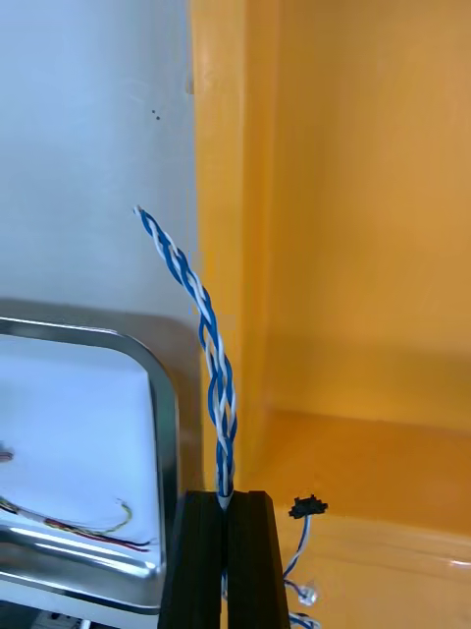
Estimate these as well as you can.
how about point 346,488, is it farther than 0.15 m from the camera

yes

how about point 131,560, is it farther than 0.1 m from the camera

yes

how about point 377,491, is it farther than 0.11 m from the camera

yes

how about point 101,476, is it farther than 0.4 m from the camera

no

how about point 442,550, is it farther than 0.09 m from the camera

yes

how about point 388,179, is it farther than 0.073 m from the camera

yes

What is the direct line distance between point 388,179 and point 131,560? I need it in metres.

The distance from point 388,179 to point 131,560 is 0.344 m.

